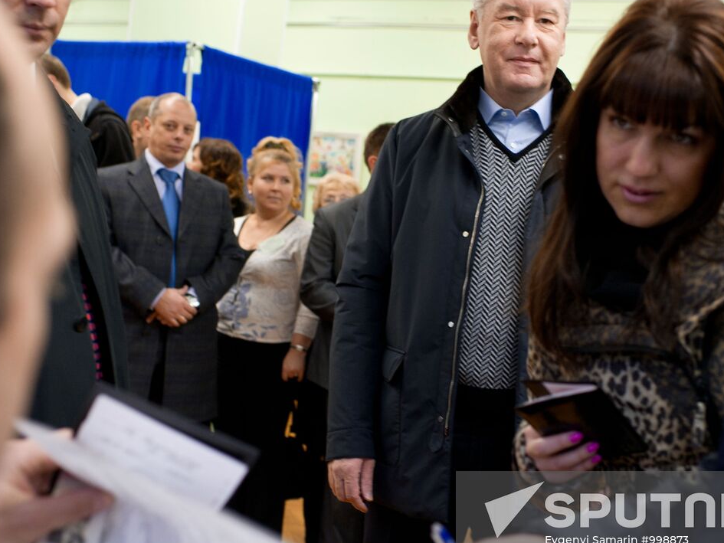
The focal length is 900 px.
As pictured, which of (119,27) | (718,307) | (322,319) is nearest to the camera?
(718,307)

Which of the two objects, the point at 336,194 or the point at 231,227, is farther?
the point at 336,194

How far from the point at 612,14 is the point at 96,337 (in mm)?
8317

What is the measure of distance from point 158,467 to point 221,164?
4132mm

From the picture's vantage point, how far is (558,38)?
2234mm

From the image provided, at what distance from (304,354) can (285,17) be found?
5.71m

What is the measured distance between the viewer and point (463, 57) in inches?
394

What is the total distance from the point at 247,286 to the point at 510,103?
216cm

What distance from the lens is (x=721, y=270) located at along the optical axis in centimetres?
133

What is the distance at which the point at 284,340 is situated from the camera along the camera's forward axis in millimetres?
4082

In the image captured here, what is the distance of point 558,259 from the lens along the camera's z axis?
1566 millimetres

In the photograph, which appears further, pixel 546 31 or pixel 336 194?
pixel 336 194

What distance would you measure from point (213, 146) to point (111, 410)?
4133 mm

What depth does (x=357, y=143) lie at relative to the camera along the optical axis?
10.8 m

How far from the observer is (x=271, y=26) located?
28.9 ft

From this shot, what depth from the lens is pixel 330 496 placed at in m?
3.68

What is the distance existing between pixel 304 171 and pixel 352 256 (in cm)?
707

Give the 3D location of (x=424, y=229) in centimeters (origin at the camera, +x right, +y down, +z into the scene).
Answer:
(15, -10, 214)

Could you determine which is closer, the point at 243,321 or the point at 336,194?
the point at 243,321

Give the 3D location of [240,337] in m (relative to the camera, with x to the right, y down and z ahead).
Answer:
(-0.54, 0.30, 4.09)

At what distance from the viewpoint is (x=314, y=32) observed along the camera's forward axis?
1088cm

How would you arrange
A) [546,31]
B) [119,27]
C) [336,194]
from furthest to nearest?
1. [119,27]
2. [336,194]
3. [546,31]

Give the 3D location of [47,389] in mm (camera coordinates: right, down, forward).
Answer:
(-536, 202, 1569)
